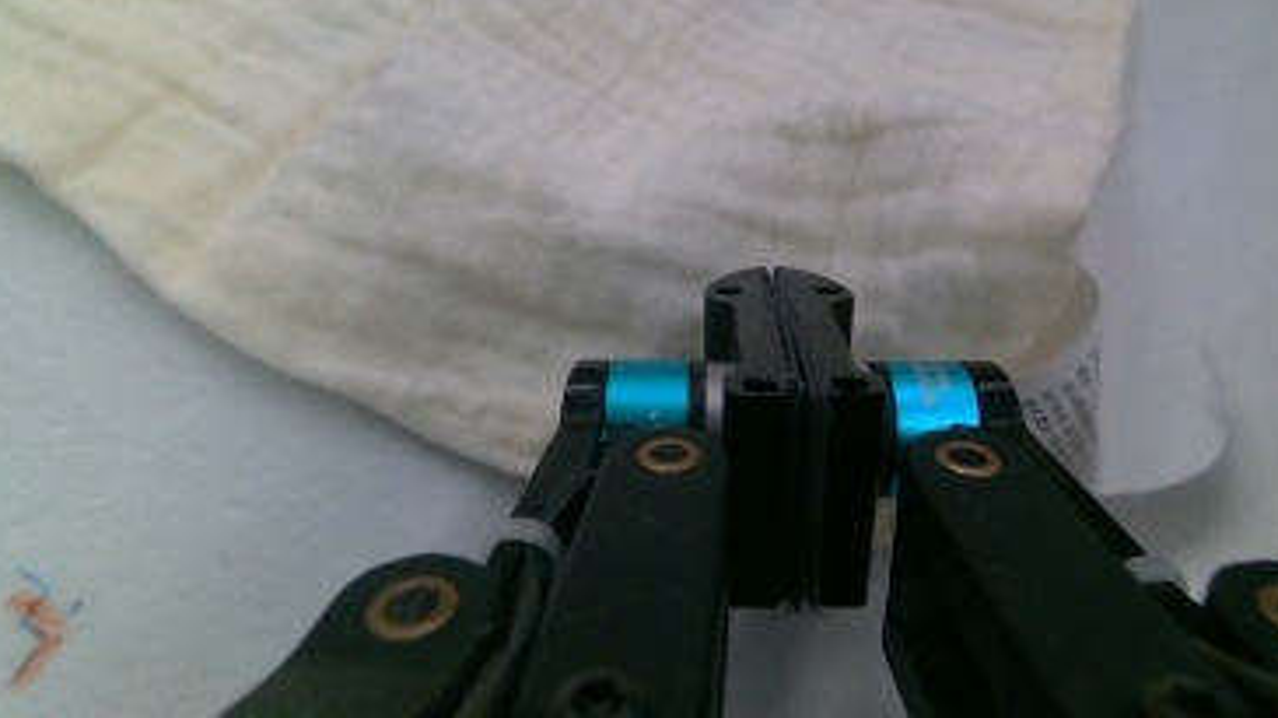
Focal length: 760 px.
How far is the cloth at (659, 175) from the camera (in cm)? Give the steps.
Real span ~ 19.0 cm
Edge pixels: (29, 175), (1097, 175)
Span in the image = 1097 - 29 = 1068 px
Distance from the camera = focal length * real span / span in the image = 760 * 19.0 / 1068 = 13.5 cm
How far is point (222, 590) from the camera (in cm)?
9.6
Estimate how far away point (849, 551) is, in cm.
7.9
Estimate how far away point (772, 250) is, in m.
0.124
